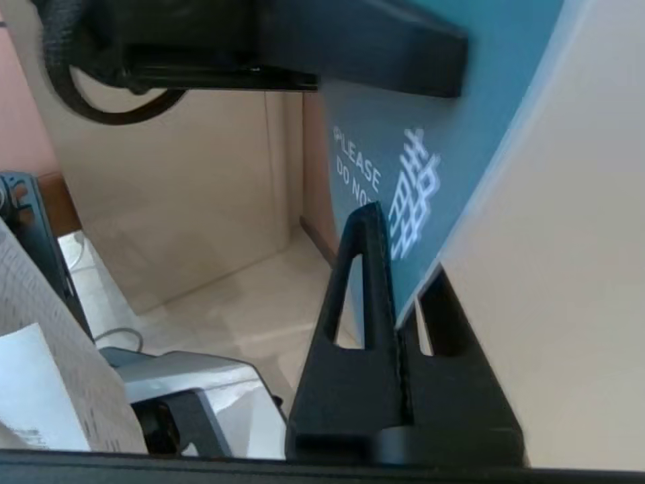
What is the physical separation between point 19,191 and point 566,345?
2.227ft

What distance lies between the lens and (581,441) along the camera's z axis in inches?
20.13

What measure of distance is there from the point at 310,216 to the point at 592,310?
32.18 inches

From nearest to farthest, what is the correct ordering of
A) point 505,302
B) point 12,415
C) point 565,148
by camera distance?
point 12,415, point 565,148, point 505,302

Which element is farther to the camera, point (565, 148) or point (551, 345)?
point (551, 345)

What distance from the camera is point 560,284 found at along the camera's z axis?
43.2 cm

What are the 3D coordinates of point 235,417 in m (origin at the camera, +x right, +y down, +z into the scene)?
(-0.137, 0.275, 0.687)

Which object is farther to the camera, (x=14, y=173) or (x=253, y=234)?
(x=253, y=234)

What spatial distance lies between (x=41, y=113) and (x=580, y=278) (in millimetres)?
745

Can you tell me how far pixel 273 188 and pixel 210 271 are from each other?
267 millimetres

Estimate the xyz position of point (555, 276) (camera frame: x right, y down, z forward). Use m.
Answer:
(0.237, 0.035, 0.432)

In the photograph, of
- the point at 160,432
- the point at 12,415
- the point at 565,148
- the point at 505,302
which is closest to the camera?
the point at 12,415

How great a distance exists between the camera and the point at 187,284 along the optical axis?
1.07 metres

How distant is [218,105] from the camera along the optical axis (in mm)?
798

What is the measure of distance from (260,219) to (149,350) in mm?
403

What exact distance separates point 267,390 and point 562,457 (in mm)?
438

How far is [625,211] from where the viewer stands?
341 millimetres

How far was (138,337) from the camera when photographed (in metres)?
1.06

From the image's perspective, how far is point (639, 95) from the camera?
297 mm

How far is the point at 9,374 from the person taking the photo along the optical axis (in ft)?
0.71

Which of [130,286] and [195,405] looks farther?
[130,286]

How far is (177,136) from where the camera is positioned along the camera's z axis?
2.618 ft

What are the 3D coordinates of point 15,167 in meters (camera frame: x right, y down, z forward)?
(-0.515, -0.126, 0.744)
